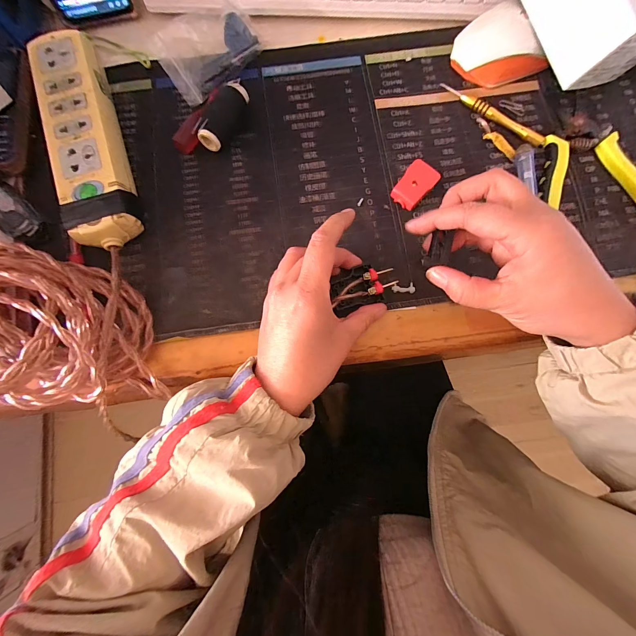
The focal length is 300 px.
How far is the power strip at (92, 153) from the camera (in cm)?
27.6
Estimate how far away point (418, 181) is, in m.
0.273
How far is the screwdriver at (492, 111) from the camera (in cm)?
29.6
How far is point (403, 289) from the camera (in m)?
0.270
